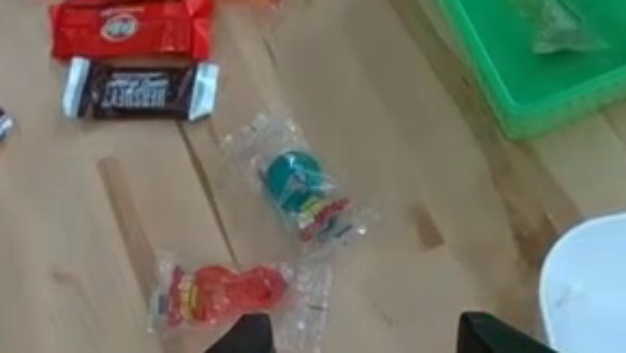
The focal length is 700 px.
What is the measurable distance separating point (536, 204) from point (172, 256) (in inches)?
6.38

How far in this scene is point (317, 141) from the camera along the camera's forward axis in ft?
1.085

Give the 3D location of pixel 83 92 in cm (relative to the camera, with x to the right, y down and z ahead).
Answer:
(-11.3, -4.1, 35.4)

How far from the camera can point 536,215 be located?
30.0cm

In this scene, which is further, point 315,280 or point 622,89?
point 315,280

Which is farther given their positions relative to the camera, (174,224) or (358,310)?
(174,224)

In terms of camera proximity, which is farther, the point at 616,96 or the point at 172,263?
the point at 172,263

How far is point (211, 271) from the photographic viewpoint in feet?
1.021

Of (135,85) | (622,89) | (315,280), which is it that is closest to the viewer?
(622,89)

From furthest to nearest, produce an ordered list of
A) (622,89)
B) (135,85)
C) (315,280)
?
1. (135,85)
2. (315,280)
3. (622,89)

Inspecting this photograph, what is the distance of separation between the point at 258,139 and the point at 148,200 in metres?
0.059

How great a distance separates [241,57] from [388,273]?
132 mm

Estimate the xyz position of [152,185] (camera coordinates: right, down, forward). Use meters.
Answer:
(-0.076, 0.005, 0.336)

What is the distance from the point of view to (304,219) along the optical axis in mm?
315

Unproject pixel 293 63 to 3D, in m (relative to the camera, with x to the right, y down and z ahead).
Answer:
(-0.010, -0.054, 0.349)

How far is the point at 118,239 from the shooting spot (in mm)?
328

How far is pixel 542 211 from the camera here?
0.300 meters

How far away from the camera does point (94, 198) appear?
0.338m

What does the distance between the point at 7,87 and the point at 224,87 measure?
11.7 cm

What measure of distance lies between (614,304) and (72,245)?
0.239 m

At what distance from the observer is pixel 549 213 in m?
0.300

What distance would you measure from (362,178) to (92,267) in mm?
131

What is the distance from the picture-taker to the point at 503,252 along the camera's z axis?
296 mm
